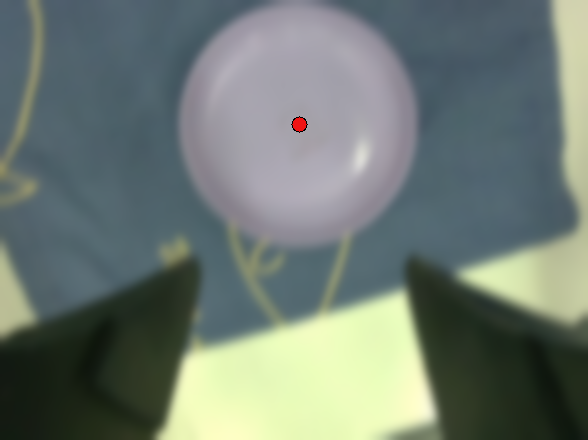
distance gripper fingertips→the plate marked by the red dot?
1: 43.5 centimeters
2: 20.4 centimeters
2: 20.4 centimeters
